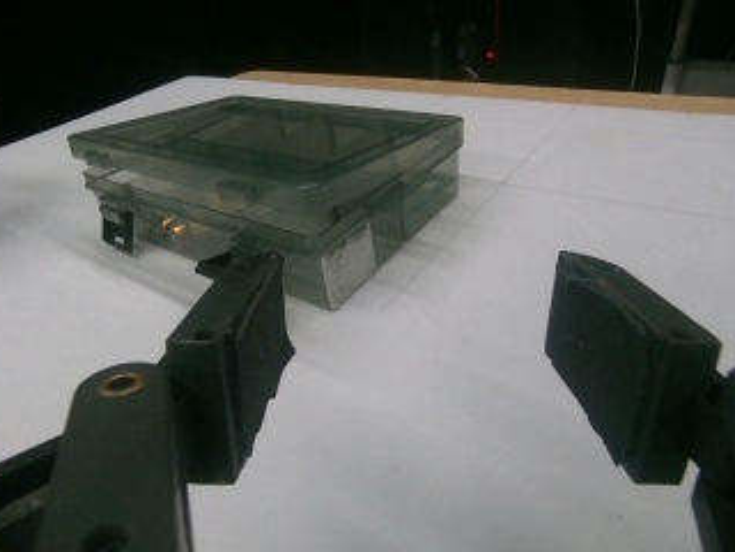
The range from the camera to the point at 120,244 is 297 millimeters.
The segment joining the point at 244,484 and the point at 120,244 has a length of 190 millimeters.
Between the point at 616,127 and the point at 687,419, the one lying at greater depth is the point at 616,127.
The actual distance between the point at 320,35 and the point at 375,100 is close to 1126 millimeters.
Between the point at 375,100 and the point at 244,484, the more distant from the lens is the point at 375,100.
